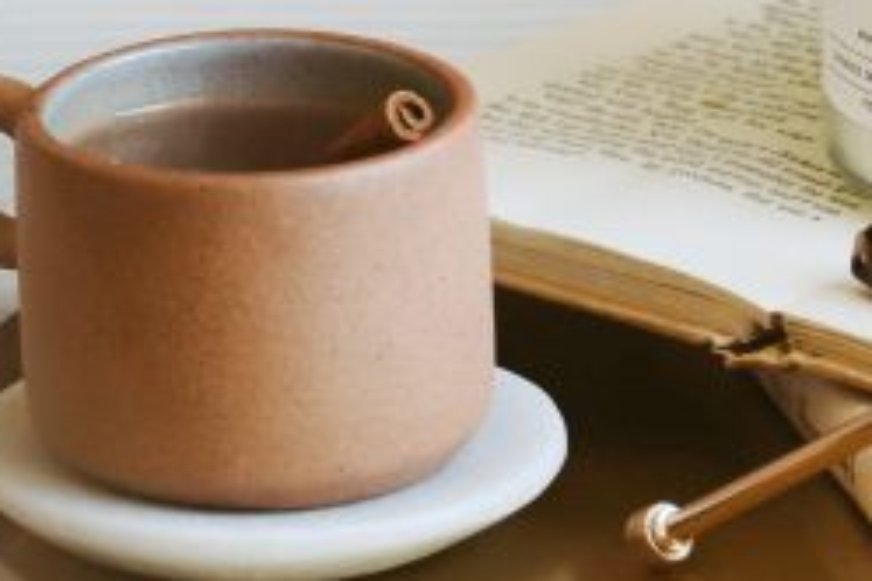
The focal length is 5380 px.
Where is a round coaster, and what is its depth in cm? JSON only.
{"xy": [274, 530], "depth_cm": 93.7}
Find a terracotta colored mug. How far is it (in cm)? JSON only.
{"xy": [236, 264], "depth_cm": 92.7}
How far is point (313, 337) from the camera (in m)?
0.935
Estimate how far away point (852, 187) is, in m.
1.047
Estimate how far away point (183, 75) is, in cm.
98.2
